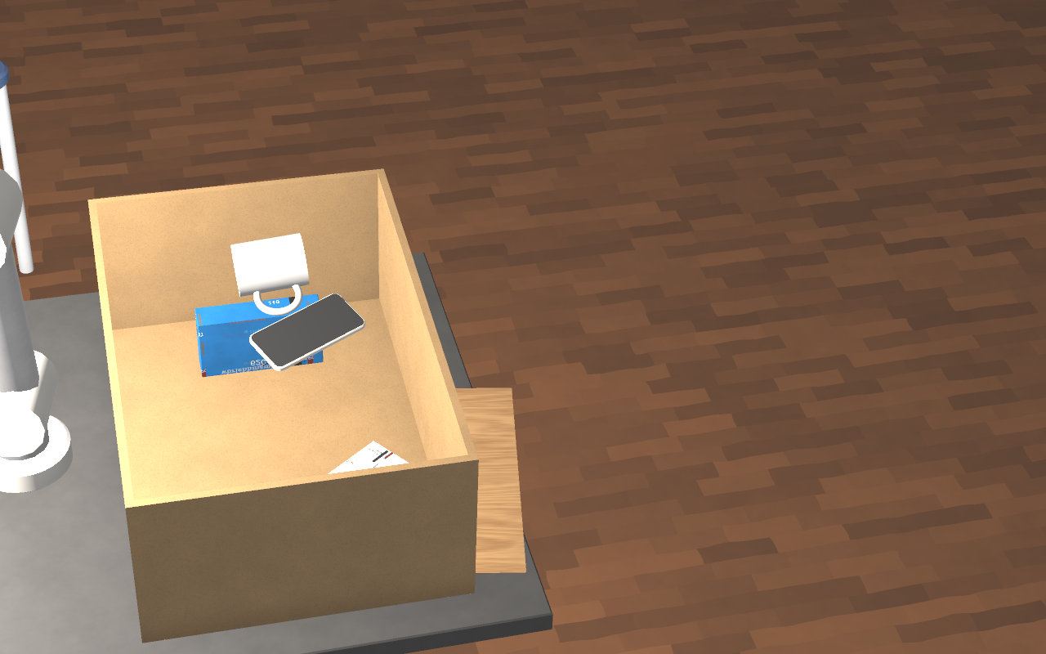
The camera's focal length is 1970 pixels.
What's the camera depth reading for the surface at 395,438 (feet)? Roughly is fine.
Around 9 feet.
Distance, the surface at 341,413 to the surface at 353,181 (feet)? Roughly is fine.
I'd say 1 foot.
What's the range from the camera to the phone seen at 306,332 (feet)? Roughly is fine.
Estimated at 9 feet.
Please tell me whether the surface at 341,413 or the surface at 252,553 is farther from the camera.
That's the surface at 341,413.
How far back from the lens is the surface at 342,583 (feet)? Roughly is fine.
That's 8 feet.
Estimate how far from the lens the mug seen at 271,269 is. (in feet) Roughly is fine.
Maybe 9 feet.
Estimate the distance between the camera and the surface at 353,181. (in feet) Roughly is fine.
9 feet from the camera.
